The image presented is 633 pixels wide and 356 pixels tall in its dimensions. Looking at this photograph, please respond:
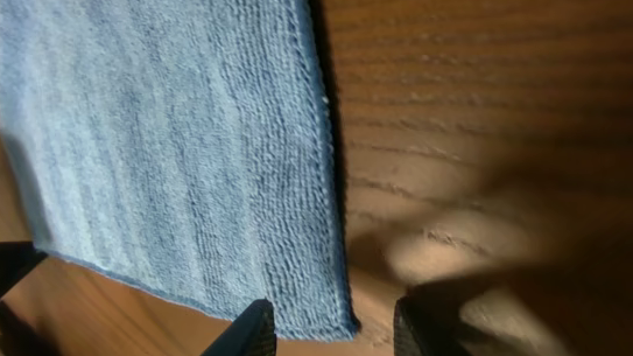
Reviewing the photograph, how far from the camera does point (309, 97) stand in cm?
9.6

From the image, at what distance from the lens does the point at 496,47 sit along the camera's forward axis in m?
0.067

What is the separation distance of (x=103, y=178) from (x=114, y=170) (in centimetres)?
1.7

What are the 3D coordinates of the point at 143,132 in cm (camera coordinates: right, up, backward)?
(-7.0, 1.8, -15.6)

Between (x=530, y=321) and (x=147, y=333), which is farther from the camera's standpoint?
(x=147, y=333)

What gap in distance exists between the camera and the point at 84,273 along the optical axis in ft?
0.833

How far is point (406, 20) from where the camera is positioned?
0.251ft

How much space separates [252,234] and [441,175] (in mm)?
68

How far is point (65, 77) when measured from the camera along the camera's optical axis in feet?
0.634

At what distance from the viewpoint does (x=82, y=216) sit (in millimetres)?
227

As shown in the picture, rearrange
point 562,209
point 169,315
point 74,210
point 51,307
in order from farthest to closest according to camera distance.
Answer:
1. point 51,307
2. point 74,210
3. point 169,315
4. point 562,209

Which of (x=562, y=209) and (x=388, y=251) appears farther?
(x=388, y=251)

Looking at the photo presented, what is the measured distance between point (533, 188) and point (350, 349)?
0.069 meters

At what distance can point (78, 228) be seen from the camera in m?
0.237

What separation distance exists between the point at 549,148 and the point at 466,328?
1.71 inches

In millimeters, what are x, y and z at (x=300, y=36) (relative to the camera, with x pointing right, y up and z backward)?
(-4, 35, -94)

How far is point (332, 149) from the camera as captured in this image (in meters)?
0.096

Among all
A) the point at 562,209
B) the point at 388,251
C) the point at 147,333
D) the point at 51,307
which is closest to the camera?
the point at 562,209

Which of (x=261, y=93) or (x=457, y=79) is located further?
(x=261, y=93)

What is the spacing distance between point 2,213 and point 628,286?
1.560 feet

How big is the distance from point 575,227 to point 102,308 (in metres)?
0.272

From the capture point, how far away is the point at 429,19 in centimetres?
7.3

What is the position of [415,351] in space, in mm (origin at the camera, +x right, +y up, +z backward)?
(20, -36, -76)
